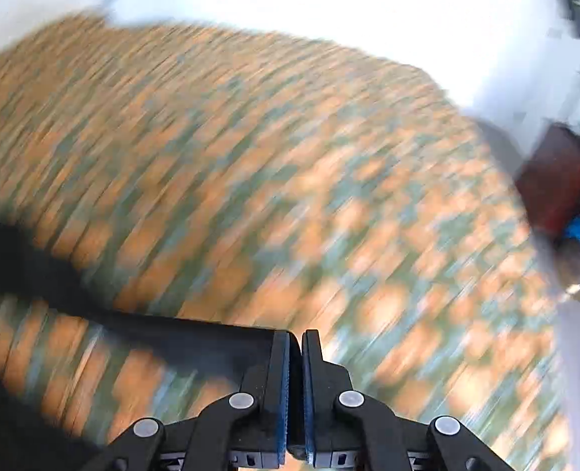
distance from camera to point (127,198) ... 40.3 cm
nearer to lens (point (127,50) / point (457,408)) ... point (457,408)
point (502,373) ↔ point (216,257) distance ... 37.3 cm
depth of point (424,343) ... 29.7 cm
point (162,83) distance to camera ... 71.6 cm
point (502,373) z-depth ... 27.4 cm
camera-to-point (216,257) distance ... 35.4 cm
